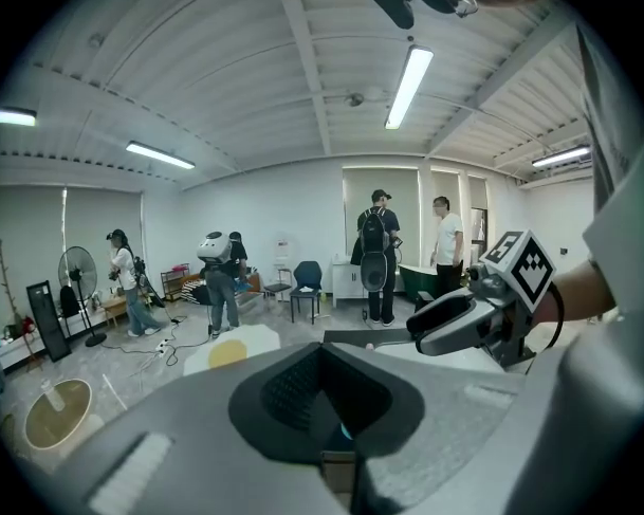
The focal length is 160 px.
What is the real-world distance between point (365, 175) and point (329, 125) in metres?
1.151

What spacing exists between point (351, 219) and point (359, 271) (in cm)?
103.9

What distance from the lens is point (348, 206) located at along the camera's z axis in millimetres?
2912

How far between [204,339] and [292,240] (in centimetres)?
215.4

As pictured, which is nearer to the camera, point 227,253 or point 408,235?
point 227,253

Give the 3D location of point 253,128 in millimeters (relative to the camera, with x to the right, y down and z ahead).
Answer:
(-986, -1898, 1868)

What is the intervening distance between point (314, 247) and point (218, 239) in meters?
1.749

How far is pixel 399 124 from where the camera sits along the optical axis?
1.490 m

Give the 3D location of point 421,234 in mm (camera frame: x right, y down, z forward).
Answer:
(1944, -468, 2841)

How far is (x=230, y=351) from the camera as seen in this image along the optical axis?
1229 millimetres

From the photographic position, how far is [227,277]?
64.00 inches

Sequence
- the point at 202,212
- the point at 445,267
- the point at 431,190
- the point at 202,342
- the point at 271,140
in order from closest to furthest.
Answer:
the point at 202,342 < the point at 445,267 < the point at 271,140 < the point at 431,190 < the point at 202,212

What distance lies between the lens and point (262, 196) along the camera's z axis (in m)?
2.944

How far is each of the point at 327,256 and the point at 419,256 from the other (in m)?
1.837

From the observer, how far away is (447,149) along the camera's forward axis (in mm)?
2236

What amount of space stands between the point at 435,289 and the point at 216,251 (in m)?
2.904

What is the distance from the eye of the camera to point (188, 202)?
10.171ft

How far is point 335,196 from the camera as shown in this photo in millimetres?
2857

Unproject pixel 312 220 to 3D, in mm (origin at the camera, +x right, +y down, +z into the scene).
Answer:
(-175, -691, 2927)

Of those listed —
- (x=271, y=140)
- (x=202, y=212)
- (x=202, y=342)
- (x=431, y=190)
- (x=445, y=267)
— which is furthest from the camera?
(x=202, y=212)

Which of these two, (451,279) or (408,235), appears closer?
(451,279)

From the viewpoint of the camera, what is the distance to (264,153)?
2650 millimetres

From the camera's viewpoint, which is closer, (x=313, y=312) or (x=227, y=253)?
(x=227, y=253)
